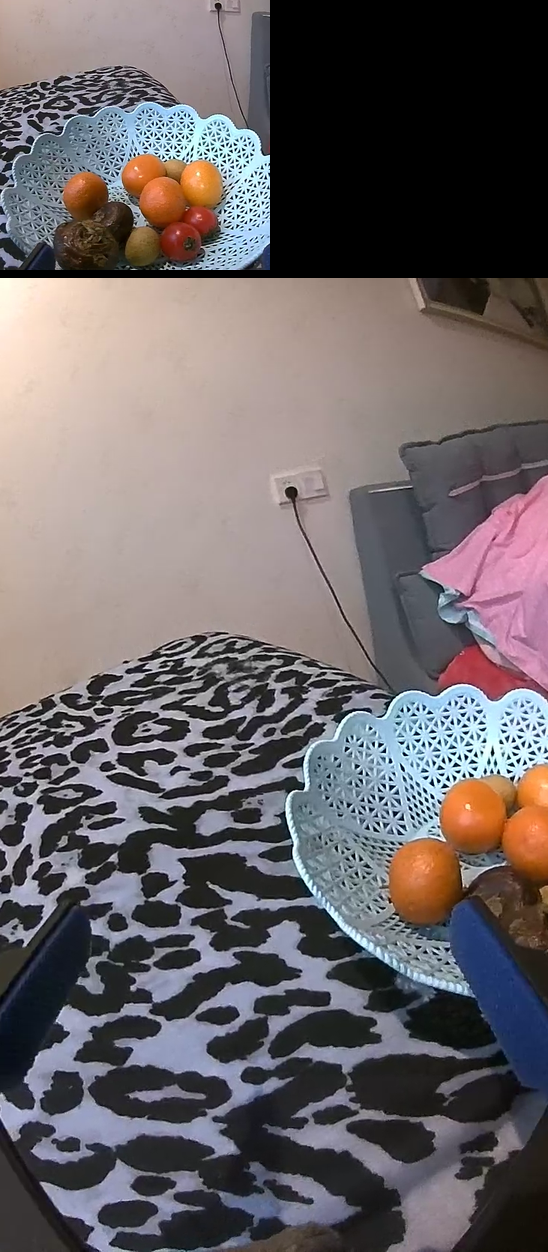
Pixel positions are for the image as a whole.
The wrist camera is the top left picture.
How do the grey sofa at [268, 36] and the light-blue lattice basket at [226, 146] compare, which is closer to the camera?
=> the light-blue lattice basket
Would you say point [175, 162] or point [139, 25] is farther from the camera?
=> point [139, 25]
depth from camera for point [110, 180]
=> 10.2 inches
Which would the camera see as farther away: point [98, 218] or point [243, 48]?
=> point [243, 48]
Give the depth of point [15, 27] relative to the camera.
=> 45.8 inches
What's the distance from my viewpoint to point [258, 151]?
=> 8.3 inches
